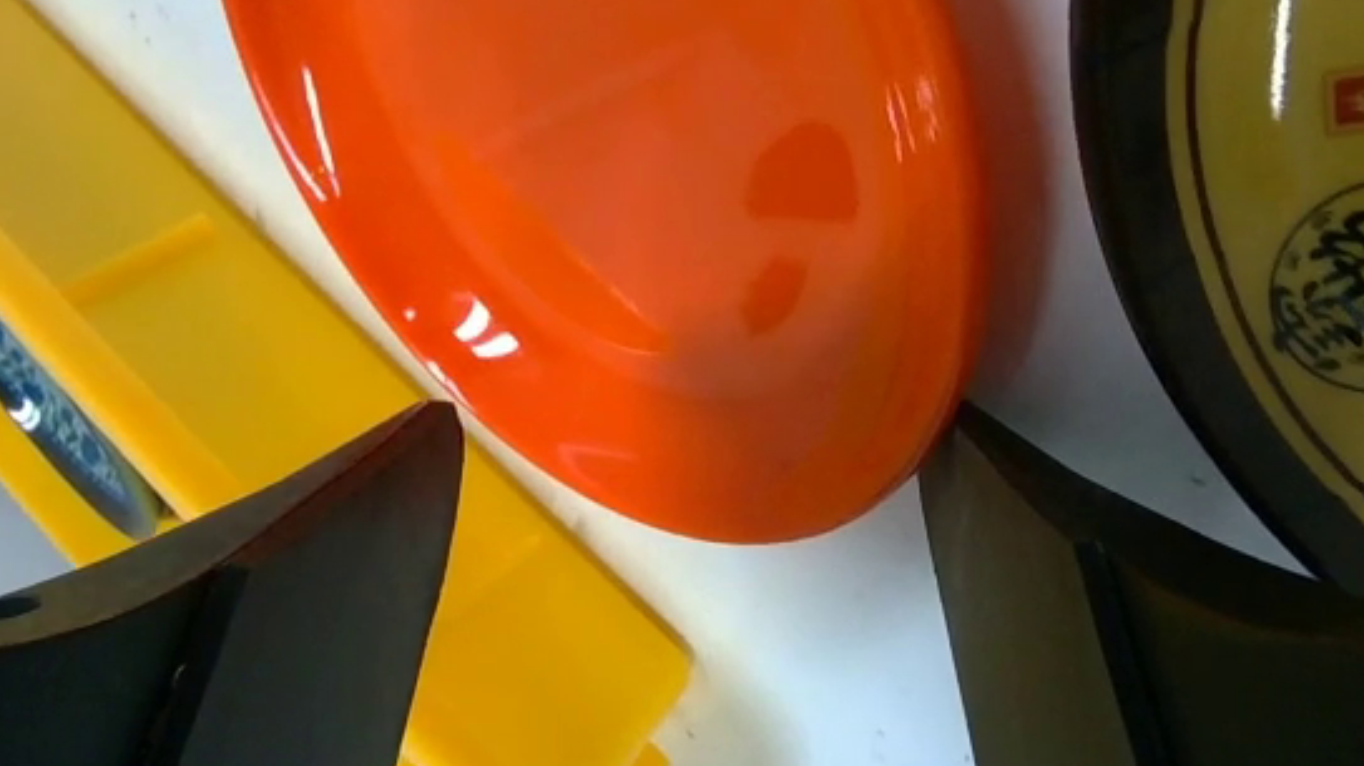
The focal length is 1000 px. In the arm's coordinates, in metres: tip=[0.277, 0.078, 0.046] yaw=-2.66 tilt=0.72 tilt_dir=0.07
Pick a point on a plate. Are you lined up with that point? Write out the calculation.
Plate: pixel (586, 16)
Going straight down, the gripper lands at: (748, 368)
Offset right in the image ≈ -0.029 m
Offset up in the image ≈ 0.052 m
Image right, in the arm's axes = (cos(yaw), sin(yaw)) = (cos(-2.66), sin(-2.66)) = (-0.886, -0.463)
Image up, in the arm's axes = (-sin(yaw), cos(yaw)) = (0.463, -0.886)
Move = offset right × image right + offset up × image up = -0.029 × (-0.886, -0.463) + 0.052 × (0.463, -0.886) = (0.050, -0.033) m
New position = tip + move = (0.277, 0.078) + (0.050, -0.033) = (0.327, 0.045) m
Length of the move = √(0.050² + (-0.033)²) = 0.060 m
Lined up (within 0.02 m)? 0.060 ≥ 0.02, so no
